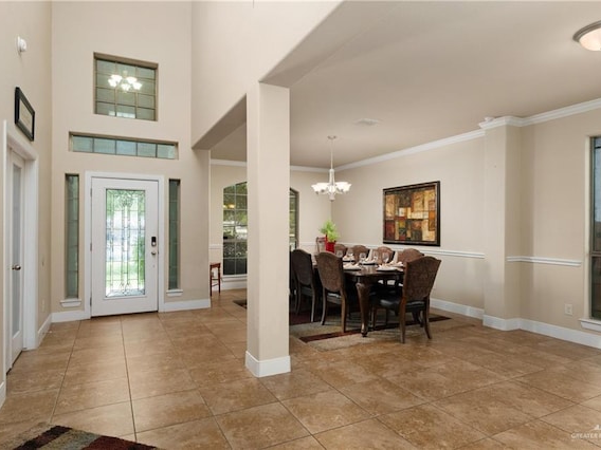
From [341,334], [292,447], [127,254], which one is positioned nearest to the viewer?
[292,447]

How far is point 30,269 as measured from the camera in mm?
3799

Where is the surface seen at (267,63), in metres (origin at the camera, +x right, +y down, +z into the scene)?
(-0.27, -1.29, 2.91)

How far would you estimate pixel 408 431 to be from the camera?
2298 millimetres

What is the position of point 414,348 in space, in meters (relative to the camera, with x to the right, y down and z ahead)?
(1.22, 1.32, 3.96)

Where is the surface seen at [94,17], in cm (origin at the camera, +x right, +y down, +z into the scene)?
(-289, -292, 507)

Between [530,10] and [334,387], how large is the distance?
118 inches

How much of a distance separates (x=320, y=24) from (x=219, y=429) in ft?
8.40

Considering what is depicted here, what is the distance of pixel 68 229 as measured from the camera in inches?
198

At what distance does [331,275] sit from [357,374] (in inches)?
59.8

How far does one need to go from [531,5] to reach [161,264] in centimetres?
516

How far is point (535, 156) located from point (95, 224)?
234 inches

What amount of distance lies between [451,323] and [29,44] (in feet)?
19.2

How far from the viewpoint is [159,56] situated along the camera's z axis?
5461 millimetres

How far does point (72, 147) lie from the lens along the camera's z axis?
5.01 m

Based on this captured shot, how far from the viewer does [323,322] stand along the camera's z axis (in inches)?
190

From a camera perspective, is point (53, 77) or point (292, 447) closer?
point (292, 447)

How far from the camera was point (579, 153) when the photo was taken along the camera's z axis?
424 cm

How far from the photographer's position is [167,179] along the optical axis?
18.2 ft

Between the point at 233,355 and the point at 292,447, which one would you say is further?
the point at 233,355

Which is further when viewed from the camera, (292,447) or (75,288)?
(75,288)

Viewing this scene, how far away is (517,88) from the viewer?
3.71m

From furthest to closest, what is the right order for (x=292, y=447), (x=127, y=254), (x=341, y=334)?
1. (x=127, y=254)
2. (x=341, y=334)
3. (x=292, y=447)
